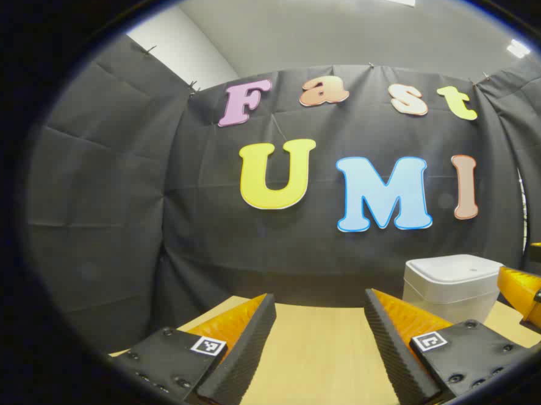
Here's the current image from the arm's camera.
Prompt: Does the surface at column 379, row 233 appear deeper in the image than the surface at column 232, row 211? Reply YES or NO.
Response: NO

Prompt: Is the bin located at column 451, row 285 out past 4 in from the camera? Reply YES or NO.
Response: YES

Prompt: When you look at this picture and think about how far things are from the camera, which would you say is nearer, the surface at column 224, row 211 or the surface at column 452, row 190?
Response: the surface at column 452, row 190

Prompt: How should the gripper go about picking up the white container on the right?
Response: Grip it gently by its sides and keep it level so the lid stays on.

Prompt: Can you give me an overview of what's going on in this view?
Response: A gripper with two dark fingers and orange parts reaches over a pale wooden-looking tabletop, with a white lidded container off to the right. Dark sheeting hangs behind it, decorated with colorful letters that spell out "Fast UMI".

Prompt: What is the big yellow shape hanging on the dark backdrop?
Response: A letter U

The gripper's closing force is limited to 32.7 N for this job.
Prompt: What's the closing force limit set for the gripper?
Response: 32.7 N

